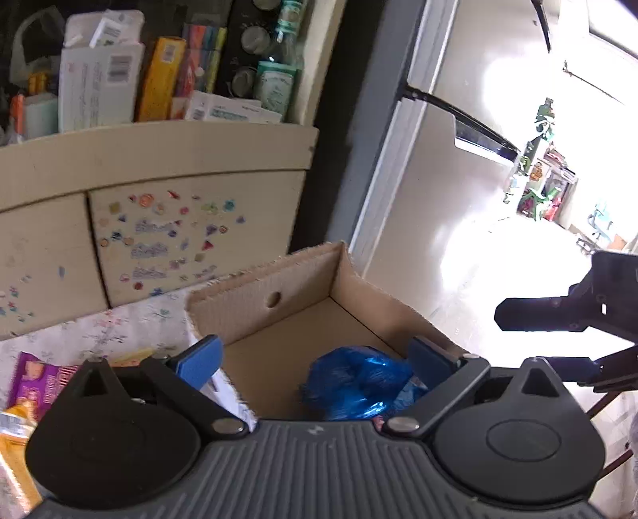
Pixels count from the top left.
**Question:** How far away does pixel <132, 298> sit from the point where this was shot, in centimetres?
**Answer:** about 31 cm

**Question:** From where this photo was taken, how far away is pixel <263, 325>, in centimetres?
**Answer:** about 31 cm

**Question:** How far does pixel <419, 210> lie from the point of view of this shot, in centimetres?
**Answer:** about 41 cm

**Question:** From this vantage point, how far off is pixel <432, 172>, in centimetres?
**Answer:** about 38 cm

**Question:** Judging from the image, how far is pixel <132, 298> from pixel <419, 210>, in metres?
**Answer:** about 0.41 m

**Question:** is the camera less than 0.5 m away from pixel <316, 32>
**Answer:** yes

